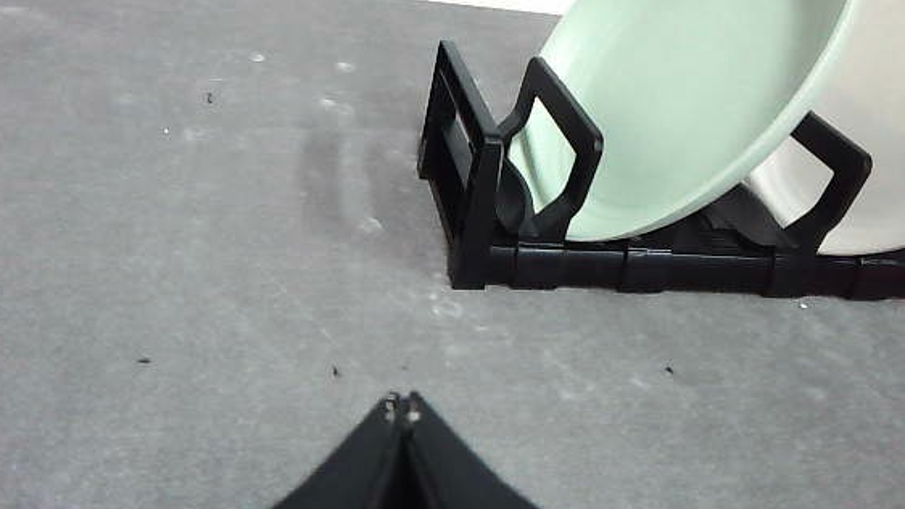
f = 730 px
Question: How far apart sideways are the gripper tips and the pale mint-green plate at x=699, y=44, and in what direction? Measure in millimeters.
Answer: 147 mm to the right or so.

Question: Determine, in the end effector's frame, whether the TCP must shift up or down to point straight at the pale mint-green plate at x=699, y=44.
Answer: The gripper should go up.

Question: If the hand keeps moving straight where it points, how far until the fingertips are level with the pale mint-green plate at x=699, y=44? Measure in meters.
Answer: I'd say 0.263 m.

